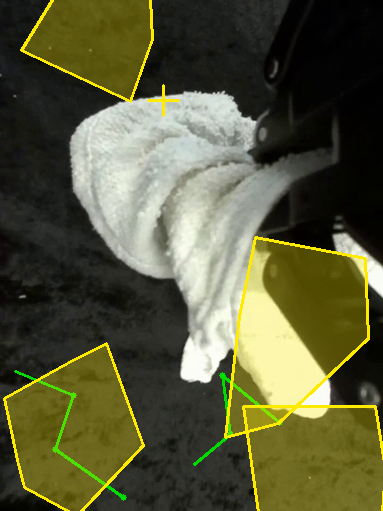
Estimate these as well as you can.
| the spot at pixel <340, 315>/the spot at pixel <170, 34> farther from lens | the spot at pixel <170, 34> |
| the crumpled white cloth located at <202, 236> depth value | 0.139 m |
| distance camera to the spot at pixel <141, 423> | 0.193 m |
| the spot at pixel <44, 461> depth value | 0.176 m |
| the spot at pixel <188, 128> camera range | 0.157 m |
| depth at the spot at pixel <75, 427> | 0.181 m |
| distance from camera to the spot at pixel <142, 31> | 0.182 m |
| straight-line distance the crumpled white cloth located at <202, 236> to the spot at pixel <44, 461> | 0.129 m |
